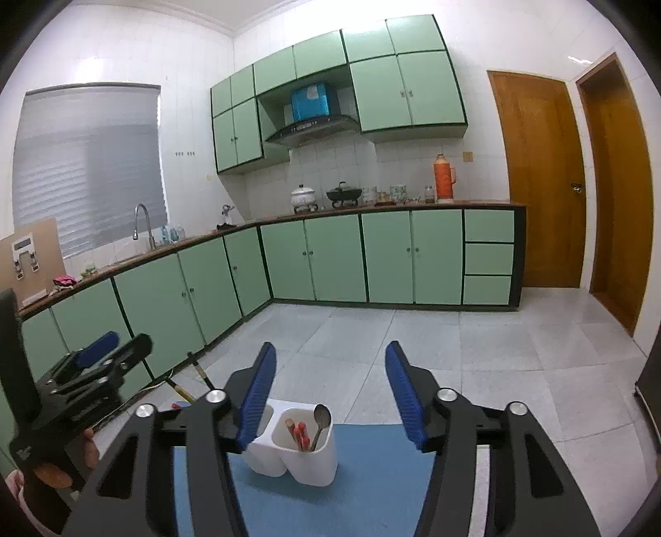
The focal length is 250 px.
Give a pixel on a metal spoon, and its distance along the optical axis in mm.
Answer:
(321, 417), 282 mm

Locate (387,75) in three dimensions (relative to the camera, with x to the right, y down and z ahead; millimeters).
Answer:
(413, -1492, 1349)

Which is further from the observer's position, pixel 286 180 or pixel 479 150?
pixel 286 180

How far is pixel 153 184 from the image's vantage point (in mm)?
1612

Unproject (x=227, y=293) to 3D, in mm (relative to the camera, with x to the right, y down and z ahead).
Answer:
(-778, 92, 1806)

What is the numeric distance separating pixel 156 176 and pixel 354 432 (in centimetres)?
225.7

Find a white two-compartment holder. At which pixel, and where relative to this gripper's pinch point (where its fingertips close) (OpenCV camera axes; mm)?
(305, 462), offset (-31, 179, 117)

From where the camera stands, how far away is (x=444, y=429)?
0.234ft

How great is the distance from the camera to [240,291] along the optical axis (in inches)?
76.42

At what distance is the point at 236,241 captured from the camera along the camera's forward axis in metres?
1.91

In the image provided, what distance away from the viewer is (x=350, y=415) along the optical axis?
3.240 feet

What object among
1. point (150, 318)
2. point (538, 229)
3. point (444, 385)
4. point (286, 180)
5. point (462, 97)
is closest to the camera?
point (444, 385)

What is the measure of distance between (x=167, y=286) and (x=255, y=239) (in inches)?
37.52

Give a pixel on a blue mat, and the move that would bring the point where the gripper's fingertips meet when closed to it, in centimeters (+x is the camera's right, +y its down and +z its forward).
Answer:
[372,474], offset (6.0, 24.9, 16.3)

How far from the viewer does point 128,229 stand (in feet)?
4.75

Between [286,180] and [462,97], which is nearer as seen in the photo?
[462,97]

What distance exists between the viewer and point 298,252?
2059mm

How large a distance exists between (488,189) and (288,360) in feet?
6.69

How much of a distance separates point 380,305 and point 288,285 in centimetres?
82.5

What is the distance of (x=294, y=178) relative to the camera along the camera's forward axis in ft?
7.93
